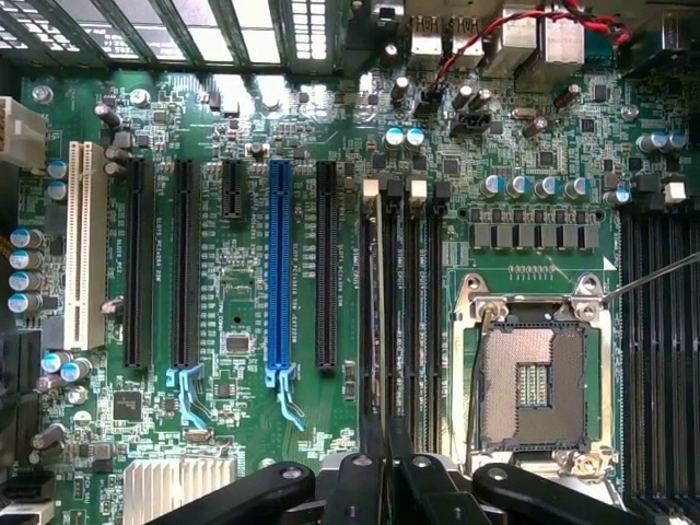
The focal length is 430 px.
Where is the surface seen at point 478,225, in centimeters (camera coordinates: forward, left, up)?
(19.7, -5.9, 1.9)

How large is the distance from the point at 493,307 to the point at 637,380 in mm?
79

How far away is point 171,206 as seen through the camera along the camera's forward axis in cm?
19.3

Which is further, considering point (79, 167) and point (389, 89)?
point (389, 89)

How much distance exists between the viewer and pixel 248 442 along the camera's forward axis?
19.2cm

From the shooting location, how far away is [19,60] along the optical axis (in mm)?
186

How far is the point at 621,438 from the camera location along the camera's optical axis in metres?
0.202

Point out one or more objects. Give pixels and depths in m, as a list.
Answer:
- motherboard (241,316): 0.194 m
- CPU socket (535,378): 0.200 m

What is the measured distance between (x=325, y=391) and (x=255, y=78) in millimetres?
147

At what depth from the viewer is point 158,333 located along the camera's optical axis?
0.191 metres

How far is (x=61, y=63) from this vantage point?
0.620ft

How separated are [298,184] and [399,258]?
0.189 feet

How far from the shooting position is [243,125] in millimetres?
197

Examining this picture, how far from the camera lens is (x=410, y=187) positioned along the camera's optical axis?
0.602ft

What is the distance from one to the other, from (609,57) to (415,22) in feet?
0.319

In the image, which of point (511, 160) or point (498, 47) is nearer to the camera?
point (498, 47)

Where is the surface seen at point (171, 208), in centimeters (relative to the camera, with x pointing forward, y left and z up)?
(19.3, 8.0, 2.7)

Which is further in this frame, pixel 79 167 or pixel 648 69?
pixel 648 69
